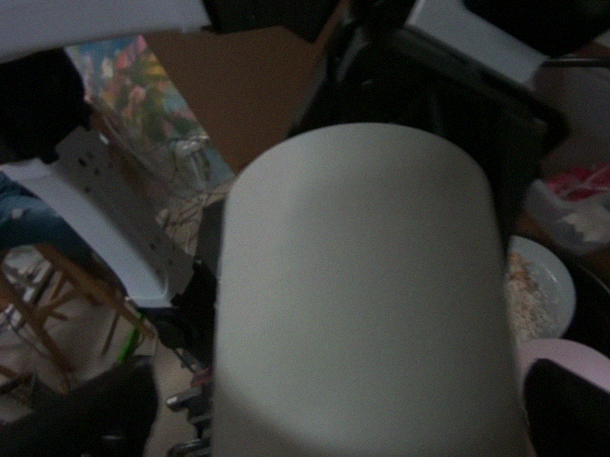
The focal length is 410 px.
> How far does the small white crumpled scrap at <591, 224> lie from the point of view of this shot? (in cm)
42.0 centimeters.
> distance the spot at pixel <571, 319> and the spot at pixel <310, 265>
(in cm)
40.8 centimeters.
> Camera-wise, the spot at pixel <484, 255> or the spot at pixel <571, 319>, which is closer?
The spot at pixel <484, 255>.
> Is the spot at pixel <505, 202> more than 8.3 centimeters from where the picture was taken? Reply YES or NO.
YES.
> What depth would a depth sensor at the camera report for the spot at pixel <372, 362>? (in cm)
7.1 centimeters.
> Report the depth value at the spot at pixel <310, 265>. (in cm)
8.1 centimeters.
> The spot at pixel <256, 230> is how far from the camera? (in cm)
9.3 centimeters.
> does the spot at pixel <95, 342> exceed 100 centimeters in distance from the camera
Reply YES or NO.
YES.
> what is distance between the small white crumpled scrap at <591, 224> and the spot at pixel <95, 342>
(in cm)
259.2 centimeters.
